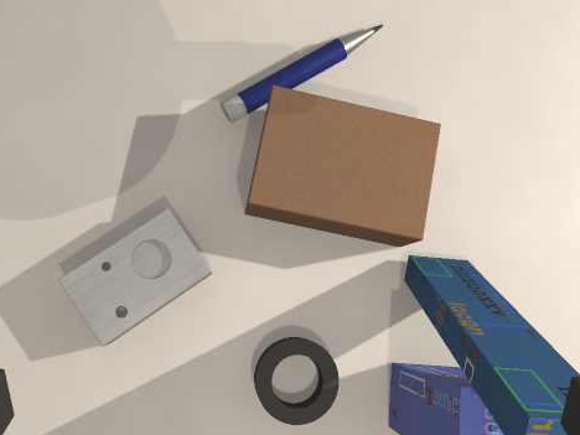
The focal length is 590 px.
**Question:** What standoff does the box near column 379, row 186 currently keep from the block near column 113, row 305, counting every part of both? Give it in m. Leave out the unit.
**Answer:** 0.039

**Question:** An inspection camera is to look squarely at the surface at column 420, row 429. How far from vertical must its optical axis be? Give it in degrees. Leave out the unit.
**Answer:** 90

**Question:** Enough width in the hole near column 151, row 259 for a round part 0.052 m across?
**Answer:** No

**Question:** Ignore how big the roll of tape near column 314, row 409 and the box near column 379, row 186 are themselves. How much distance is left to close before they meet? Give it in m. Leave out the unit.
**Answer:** 0.072

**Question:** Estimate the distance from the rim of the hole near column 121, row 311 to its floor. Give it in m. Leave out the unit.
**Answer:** 0.010

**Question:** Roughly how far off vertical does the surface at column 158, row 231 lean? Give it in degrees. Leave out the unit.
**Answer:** 90

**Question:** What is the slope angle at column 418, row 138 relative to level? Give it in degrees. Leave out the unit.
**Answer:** 0

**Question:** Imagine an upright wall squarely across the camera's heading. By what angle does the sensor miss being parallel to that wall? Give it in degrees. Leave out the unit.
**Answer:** 80

